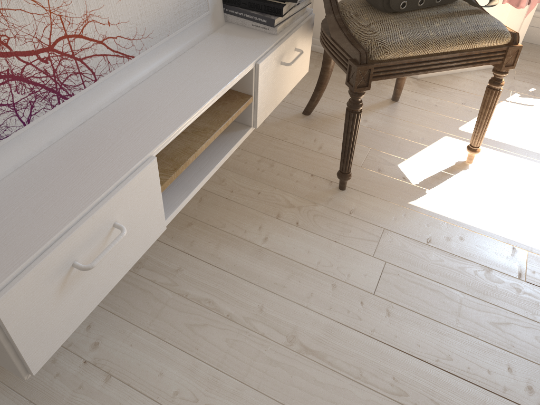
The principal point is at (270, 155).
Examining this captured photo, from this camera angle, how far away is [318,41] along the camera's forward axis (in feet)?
6.89

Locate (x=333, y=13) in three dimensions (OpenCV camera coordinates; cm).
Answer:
(18, -39, 128)

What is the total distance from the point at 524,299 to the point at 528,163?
0.58 meters

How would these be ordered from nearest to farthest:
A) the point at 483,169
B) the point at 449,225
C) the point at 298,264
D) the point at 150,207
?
the point at 150,207, the point at 298,264, the point at 449,225, the point at 483,169

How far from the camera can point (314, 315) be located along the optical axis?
1.09 metres

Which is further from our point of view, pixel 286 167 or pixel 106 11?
pixel 286 167

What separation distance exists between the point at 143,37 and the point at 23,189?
1.37 feet

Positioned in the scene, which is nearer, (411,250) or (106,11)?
(106,11)

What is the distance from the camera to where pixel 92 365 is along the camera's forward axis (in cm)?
98

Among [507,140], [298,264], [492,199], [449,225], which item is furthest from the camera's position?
[507,140]

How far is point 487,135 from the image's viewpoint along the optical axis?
1682 mm

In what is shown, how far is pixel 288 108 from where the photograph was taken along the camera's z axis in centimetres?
176

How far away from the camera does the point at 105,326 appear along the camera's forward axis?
104cm

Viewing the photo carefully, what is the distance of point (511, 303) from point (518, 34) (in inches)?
28.6

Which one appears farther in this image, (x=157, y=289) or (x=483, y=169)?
(x=483, y=169)

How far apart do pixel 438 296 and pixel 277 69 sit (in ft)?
2.31

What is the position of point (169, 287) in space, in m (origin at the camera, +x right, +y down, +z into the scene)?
(-0.24, 0.32, 1.13)

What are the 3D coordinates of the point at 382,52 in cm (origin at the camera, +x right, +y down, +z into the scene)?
(28, -26, 117)

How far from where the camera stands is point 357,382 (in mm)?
975

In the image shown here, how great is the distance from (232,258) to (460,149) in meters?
0.90

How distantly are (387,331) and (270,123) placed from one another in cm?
85

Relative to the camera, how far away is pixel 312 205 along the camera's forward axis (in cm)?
137

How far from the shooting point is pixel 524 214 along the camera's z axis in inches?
54.3
